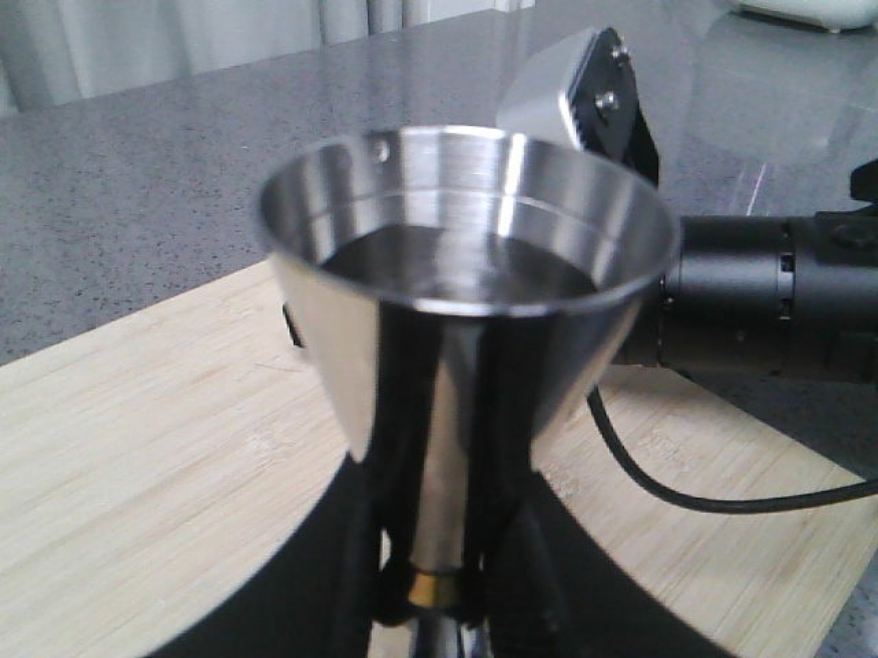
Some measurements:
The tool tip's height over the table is 94 mm.
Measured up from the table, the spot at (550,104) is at 129 mm.
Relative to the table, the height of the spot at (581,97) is 130 mm.
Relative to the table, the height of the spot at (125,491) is 0 mm.
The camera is 186 mm above the table.
